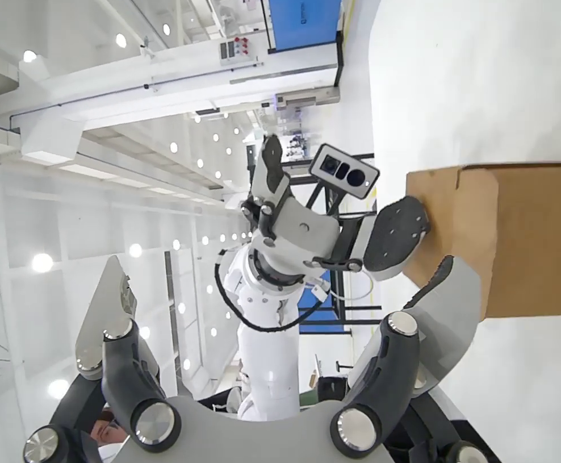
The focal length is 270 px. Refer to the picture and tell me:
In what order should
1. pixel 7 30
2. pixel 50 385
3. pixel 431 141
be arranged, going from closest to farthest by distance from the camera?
pixel 431 141 → pixel 7 30 → pixel 50 385

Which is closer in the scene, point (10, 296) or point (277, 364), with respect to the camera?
point (277, 364)

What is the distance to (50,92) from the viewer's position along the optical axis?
3.317m

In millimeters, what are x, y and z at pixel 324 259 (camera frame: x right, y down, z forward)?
(32, 22, 220)

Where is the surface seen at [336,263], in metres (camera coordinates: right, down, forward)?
(0.040, 0.025, 0.213)

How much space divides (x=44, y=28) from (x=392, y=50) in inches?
189.37

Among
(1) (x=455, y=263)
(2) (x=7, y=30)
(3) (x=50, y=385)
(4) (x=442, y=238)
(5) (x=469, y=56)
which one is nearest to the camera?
(1) (x=455, y=263)

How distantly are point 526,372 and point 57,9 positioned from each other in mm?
5361

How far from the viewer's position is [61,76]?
3318 mm

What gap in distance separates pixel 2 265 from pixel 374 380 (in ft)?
15.766

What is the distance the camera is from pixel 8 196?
10.913ft

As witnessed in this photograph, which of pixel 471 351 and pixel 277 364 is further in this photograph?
pixel 277 364

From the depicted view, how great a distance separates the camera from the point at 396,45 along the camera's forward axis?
0.415 m

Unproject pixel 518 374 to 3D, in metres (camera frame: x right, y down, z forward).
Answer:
(0.187, 0.113, 0.208)

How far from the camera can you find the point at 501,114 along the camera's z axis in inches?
8.39

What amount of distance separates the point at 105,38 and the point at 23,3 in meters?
1.117

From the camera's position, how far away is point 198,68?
11.800 feet

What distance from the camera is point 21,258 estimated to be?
11.053 ft

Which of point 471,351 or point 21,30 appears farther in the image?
point 21,30

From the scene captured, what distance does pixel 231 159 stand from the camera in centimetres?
625.4

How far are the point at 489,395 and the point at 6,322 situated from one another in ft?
15.849

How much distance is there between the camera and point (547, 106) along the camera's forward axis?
0.554 ft

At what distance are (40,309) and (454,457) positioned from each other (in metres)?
4.901
